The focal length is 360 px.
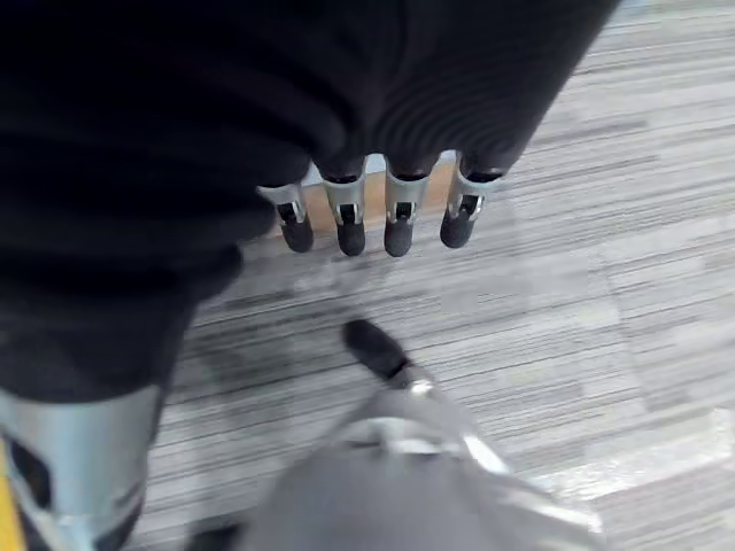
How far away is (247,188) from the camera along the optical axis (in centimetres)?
6.8

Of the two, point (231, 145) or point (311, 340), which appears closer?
point (231, 145)

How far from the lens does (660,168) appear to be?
1.977ft

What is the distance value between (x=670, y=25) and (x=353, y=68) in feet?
2.770

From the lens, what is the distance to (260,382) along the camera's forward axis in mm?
596

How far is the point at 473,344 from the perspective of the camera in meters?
0.641

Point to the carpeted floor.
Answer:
[643,230]

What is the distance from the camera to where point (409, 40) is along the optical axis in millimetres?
63

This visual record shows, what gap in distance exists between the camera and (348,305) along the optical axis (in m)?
0.608

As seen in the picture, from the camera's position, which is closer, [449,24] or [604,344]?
[449,24]

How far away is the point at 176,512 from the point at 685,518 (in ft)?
2.784

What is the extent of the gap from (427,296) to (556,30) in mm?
589

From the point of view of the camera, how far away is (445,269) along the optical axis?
2.109 feet

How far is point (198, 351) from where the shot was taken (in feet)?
1.955

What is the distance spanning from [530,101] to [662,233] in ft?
2.423

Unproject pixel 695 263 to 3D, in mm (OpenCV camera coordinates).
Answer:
(596, -53, 622)

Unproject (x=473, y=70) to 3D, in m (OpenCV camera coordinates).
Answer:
(0.024, -0.043, 0.071)
